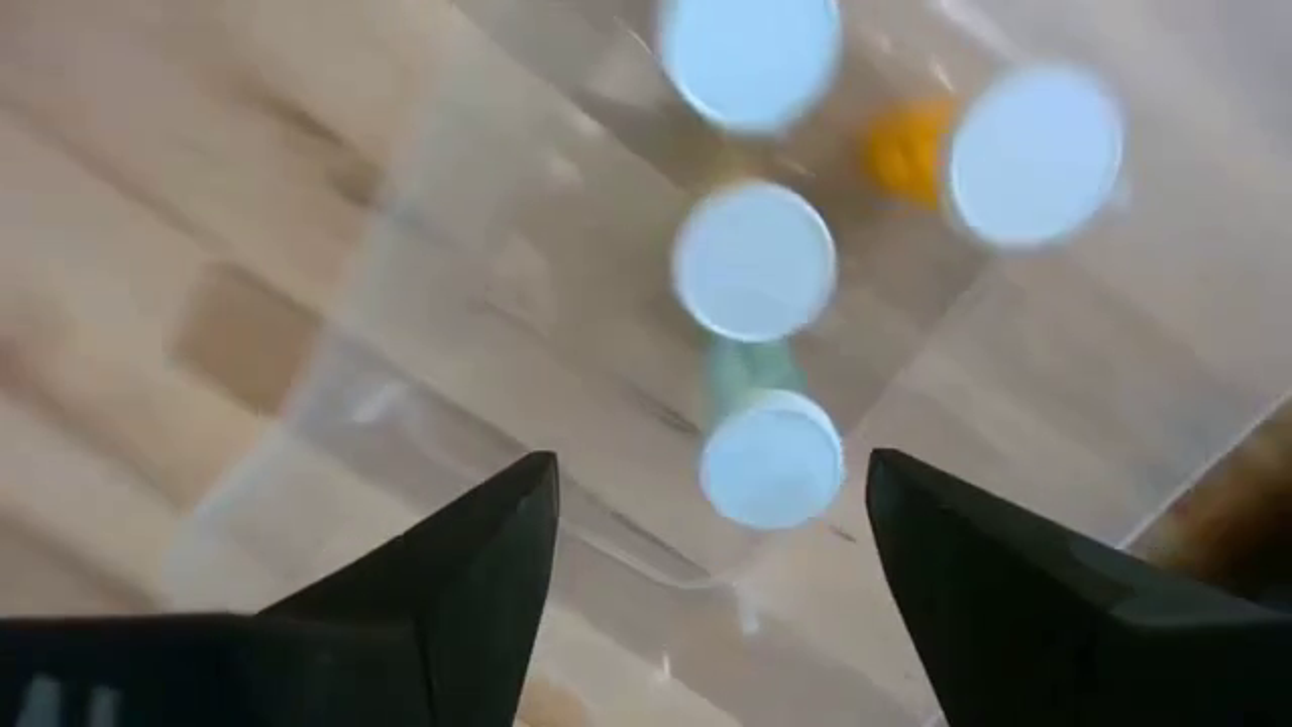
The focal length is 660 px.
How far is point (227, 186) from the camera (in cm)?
17.5
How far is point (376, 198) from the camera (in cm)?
17.3
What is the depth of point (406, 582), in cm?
6.3
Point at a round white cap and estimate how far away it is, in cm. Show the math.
Location: (751, 51)
Edge pixels: (663, 66), (836, 66)
Apparent size = 836 - 663 = 173 px
Physical size ≈ 2.6 cm
Distance = focal length × physical size / apparent size = 660 × 2.6 / 173 = 9.9 cm
